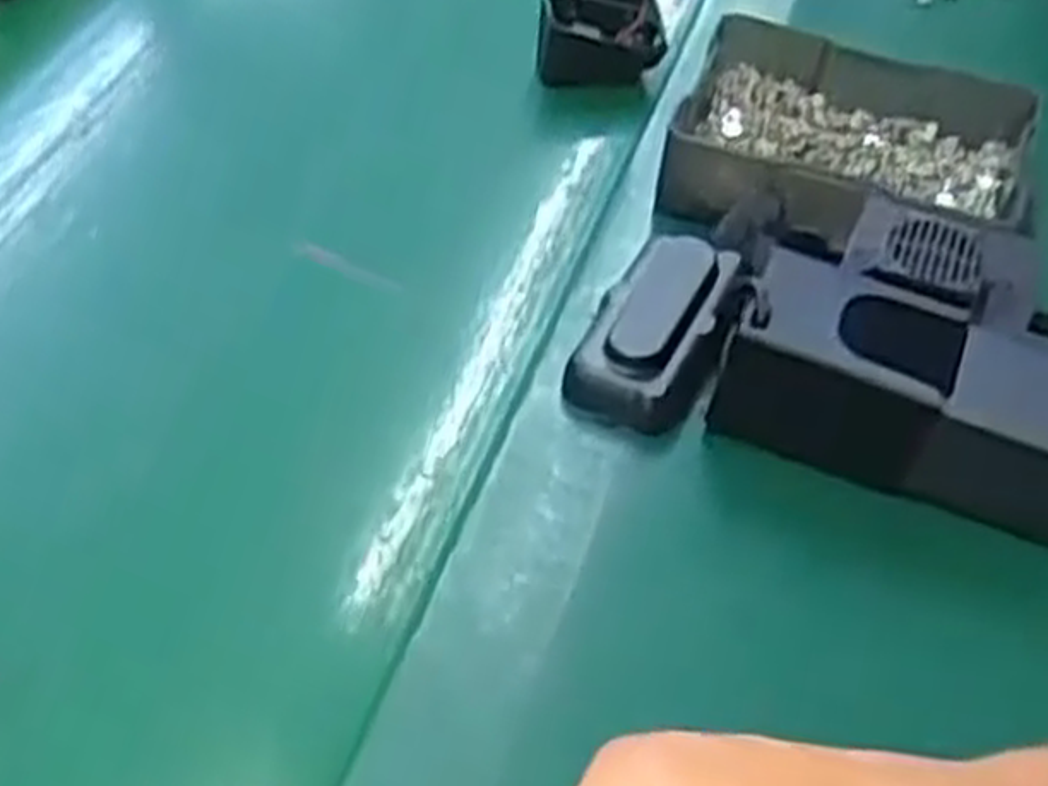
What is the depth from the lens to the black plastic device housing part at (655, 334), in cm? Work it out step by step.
Opposite edges: (715, 242), (606, 426)
Physical span across the view ≈ 9.2 cm
Span in the image = √((715 - 606)² + (426 - 242)²) = 214 px
Focal length ≈ 1320 px
Distance = focal length × physical span / span in the image = 1320 × 9.2 / 214 = 56.7 cm
